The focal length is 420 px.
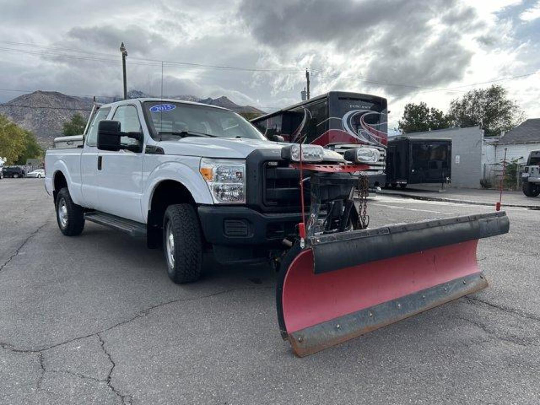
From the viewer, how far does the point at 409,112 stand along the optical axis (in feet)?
181

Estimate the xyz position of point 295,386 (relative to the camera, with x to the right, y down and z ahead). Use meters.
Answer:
(0.16, 1.15, 2.60)

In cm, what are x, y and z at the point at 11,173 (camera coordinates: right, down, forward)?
(-3484, -387, 5638)

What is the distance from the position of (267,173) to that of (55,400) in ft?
8.04

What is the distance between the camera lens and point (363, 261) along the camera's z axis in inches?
117

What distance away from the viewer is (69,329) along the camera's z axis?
3.52m

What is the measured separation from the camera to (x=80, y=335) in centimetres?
341

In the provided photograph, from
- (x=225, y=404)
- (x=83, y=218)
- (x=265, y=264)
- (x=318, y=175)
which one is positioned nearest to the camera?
(x=225, y=404)

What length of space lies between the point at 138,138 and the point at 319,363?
3.44 m

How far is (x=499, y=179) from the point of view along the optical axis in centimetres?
2434

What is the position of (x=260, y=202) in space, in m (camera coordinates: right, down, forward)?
(-0.09, 0.00, 3.97)

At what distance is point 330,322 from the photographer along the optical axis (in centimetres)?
312

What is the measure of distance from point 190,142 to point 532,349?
11.8ft

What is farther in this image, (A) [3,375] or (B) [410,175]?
(B) [410,175]

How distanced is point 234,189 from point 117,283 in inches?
76.5

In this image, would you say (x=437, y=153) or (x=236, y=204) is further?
(x=437, y=153)

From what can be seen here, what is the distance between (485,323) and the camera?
11.6ft

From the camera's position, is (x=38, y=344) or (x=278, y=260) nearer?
(x=38, y=344)

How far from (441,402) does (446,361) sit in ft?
1.74

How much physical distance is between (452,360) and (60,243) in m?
6.37

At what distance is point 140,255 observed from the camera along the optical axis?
6.15m

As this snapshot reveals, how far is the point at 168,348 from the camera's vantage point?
10.3 feet

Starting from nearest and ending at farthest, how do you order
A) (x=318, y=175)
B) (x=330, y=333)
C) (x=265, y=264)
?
(x=330, y=333) → (x=318, y=175) → (x=265, y=264)
